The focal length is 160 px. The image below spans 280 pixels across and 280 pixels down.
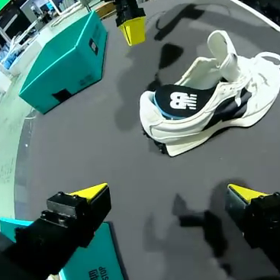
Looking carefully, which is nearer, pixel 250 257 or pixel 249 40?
pixel 250 257

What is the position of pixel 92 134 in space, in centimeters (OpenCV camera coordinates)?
(-11.9, -1.2, 39.4)

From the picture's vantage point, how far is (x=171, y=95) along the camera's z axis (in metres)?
0.22

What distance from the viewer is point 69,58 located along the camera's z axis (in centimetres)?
38.1

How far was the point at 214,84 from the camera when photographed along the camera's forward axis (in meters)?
0.24

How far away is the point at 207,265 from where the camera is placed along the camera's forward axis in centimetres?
19.2

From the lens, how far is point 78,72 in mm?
430

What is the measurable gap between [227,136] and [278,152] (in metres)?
0.10

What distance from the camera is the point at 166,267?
0.713 ft

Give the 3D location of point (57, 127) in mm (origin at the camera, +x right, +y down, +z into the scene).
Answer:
(-270, -34, 475)

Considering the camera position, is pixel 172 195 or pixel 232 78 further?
pixel 172 195

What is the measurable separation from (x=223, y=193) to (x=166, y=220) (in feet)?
0.35

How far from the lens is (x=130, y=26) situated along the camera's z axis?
167 mm

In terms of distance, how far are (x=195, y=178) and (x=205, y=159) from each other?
0.124 feet

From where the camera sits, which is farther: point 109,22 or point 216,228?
point 109,22

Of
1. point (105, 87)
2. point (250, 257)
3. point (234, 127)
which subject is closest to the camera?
point (250, 257)

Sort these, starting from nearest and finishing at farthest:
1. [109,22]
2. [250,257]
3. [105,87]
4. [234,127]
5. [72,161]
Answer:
1. [250,257]
2. [234,127]
3. [72,161]
4. [105,87]
5. [109,22]

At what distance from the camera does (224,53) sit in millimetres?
175

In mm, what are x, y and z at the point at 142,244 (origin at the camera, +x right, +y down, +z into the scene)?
(-6, 190, 251)

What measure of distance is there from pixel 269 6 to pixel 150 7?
92.32 inches

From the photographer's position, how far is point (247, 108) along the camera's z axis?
0.22 meters

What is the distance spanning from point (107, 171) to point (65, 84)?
0.32 meters

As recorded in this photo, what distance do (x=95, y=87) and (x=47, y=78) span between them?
16.9 cm
